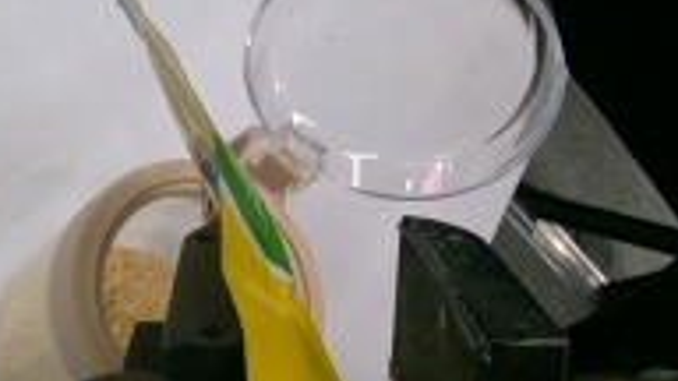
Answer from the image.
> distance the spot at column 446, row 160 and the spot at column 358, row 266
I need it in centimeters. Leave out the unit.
16.0
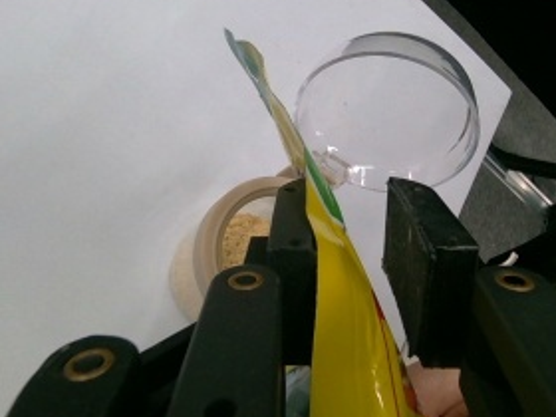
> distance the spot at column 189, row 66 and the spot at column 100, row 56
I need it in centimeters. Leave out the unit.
5.9
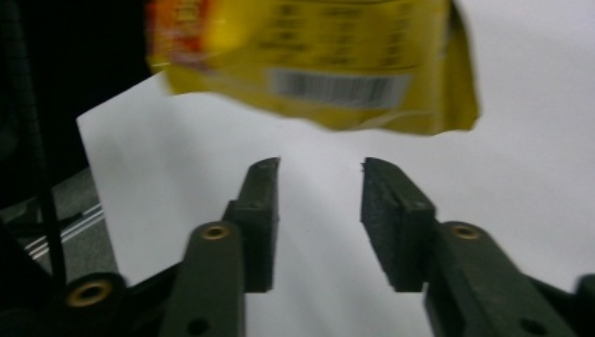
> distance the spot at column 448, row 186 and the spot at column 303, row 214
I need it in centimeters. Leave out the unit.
9.7
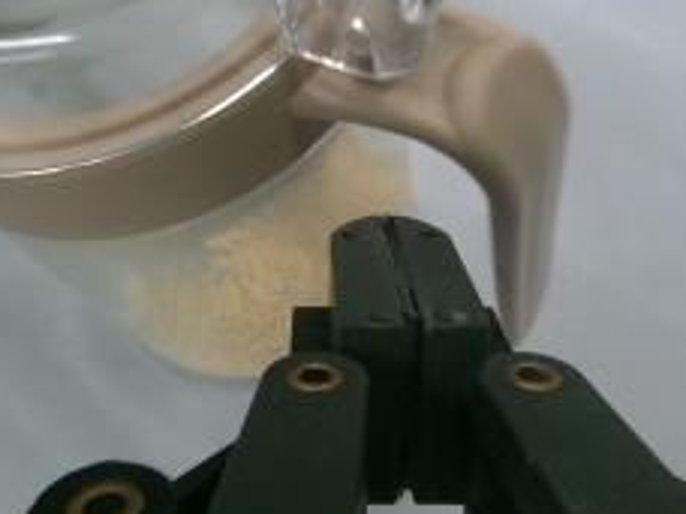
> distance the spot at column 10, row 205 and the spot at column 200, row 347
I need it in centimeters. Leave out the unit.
8.1
